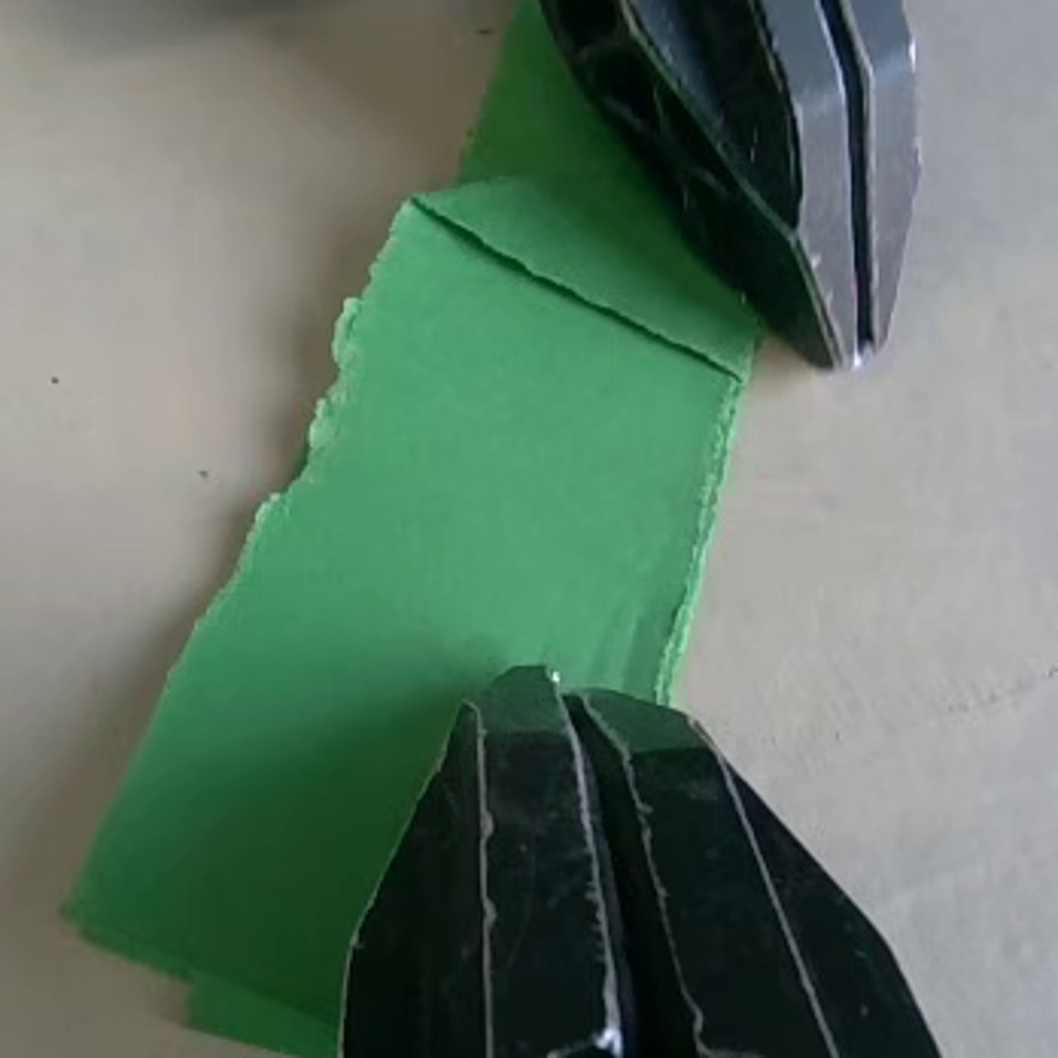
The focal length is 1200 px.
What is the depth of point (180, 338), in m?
0.12
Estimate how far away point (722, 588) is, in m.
0.11
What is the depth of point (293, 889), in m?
0.10
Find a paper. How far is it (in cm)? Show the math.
Position in the image: (430, 615)
Edge pixels: (296, 478), (680, 661)
Size in pixels = √((680 − 296)² + (661 − 478)²) = 425 px
Real size ≈ 4.0 cm
Depth = focal length × real size / size in pixels = 1200 × 4.0 / 425 = 11.3 cm
